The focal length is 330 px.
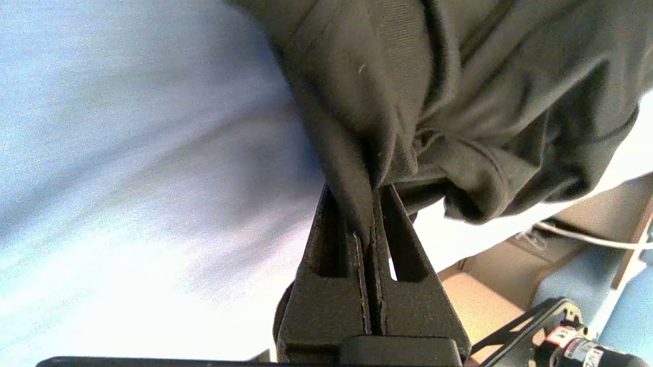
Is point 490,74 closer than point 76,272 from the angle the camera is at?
No

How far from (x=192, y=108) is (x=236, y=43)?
29 mm

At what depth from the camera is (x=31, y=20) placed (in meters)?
0.092

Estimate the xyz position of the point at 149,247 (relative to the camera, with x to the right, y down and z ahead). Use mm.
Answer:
(-76, 25, 139)

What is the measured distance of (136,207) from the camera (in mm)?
129

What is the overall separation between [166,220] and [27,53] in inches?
2.83

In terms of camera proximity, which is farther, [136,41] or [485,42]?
[485,42]

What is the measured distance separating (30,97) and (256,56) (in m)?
0.072

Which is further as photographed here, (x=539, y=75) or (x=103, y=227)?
(x=539, y=75)

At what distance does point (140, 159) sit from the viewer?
0.121 metres

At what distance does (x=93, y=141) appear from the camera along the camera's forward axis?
0.110 m

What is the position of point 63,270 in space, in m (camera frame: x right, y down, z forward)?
(-0.097, 0.030, 0.120)

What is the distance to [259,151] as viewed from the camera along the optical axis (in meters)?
0.152

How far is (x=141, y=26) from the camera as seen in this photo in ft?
0.337

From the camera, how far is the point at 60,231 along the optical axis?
114mm

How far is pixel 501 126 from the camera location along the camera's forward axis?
0.596 ft

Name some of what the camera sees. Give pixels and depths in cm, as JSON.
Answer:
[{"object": "black cloth", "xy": [459, 102], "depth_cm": 16.9}]

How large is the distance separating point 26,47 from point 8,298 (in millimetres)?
84
